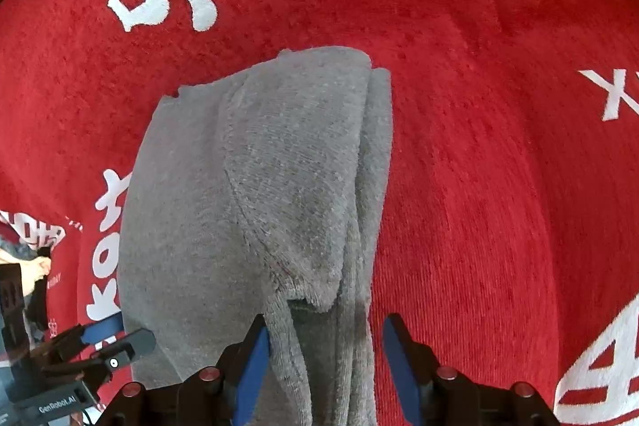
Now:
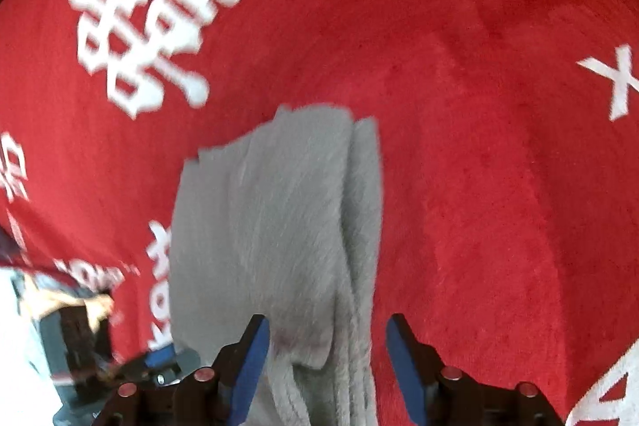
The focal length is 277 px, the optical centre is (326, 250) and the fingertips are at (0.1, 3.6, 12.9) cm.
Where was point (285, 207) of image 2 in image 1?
[296, 128]
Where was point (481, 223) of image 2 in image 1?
[486, 181]
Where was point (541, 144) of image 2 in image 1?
[539, 127]
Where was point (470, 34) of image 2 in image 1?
[484, 25]
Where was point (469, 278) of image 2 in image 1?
[474, 230]
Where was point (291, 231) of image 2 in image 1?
[302, 152]
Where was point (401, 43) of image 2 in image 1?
[418, 17]
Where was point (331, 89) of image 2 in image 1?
[341, 43]
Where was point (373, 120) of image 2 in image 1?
[388, 71]
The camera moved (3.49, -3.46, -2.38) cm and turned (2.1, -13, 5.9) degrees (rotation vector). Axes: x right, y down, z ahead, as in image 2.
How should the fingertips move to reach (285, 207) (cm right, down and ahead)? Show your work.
Same point in image 1: (296, 128)
Lens distortion: too large to triangulate
Depth ≈ 16.7 cm
Right of the camera = (x - centre x) × depth / focal length = (285 - 326) × 16.7 / 277 = -2.5 cm
Down from the camera = (y - centre y) × depth / focal length = (207 - 250) × 16.7 / 277 = -2.6 cm
Offset = (right, down, depth) - fingertips = (-2.5, -2.6, 16.7) - (0.1, 3.6, 12.9) = (-2.6, -6.2, 3.8) cm
Is that point where the fingertips would close? no
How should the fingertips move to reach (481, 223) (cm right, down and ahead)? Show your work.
Same point in image 1: (486, 181)
Lens distortion: too large to triangulate
Depth ≈ 15.4 cm
Right of the camera ≈ 9.7 cm
Down from the camera ≈ -1.6 cm
Offset = (right, down, depth) - fingertips = (9.7, -1.6, 15.4) - (0.1, 3.6, 12.9) = (9.6, -5.2, 2.5) cm
Is that point where the fingertips would close? no
